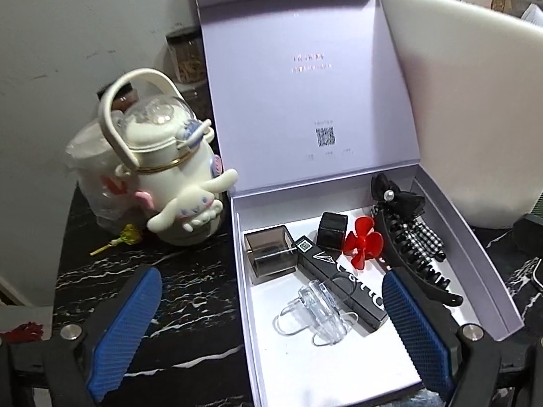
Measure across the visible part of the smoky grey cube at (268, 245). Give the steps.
True span ≈ 5.0 cm
Endpoints: (264, 228), (277, 276)
Span in the image = sqrt((277 - 264)^2 + (276 - 228)^2) = 50 px
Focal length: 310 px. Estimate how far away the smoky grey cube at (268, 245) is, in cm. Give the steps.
Depth = focal length * true span / span in the image = 310 * 5.0 / 50 = 31.0 cm
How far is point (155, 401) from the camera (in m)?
0.212
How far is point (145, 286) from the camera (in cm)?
9.8
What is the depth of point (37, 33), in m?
0.347
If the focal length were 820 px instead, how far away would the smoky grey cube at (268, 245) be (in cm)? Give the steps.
Depth = focal length * true span / span in the image = 820 * 5.0 / 50 = 82.0 cm
